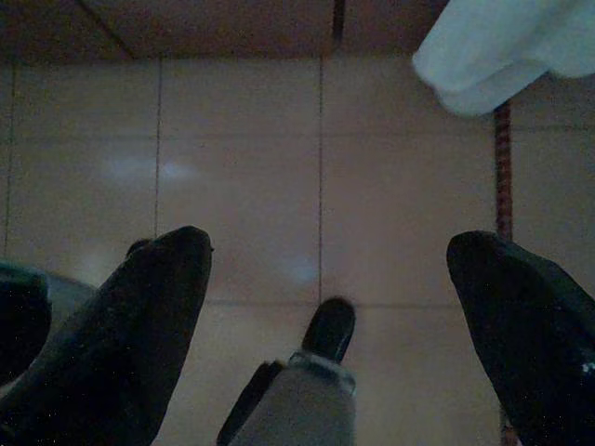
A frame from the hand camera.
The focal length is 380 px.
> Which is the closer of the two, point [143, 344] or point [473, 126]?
point [143, 344]
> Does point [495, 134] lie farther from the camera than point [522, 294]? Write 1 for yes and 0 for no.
1
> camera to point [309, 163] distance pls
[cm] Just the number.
66.5
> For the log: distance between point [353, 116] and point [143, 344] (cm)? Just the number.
64.5
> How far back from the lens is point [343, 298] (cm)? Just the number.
64.8
